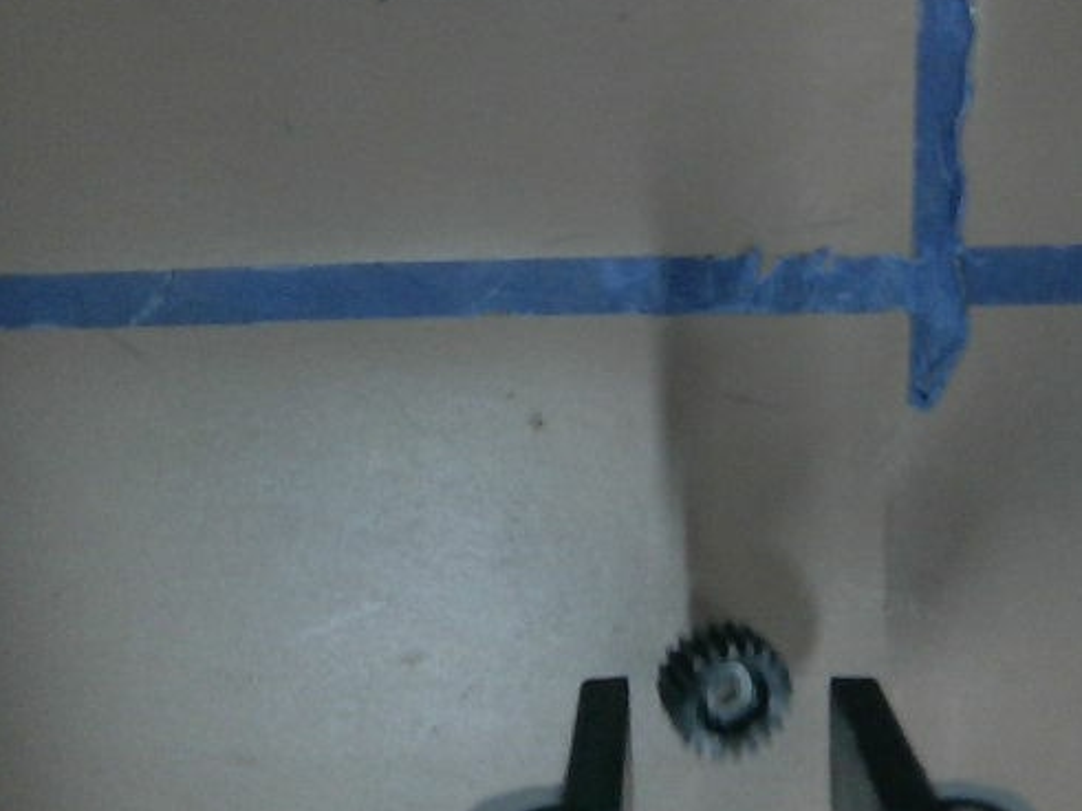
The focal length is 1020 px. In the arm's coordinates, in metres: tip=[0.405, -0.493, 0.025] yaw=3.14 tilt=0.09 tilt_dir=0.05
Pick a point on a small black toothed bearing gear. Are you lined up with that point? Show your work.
Small black toothed bearing gear: at (723, 682)
Where the gripper would land: (731, 692)
Offset right in the image ≈ -0.002 m
Offset up in the image ≈ 0.002 m
Image right, in the arm's axes = (cos(yaw), sin(yaw)) = (cos(3.14), sin(3.14)) = (-1.000, 0.002)
Image up, in the arm's axes = (-sin(yaw), cos(yaw)) = (-0.002, -1.000)
Move = offset right × image right + offset up × image up = -0.002 × (-1.000, 0.002) + 0.002 × (-0.002, -1.000) = (0.002, -0.002) m
New position = tip + move = (0.405, -0.493) + (0.002, -0.002) = (0.407, -0.495) m
Distance to move = √(0.002² + (-0.002)²) = 0.003 m
Lined up (within 0.02 m)? 0.003 < 0.02, so yes
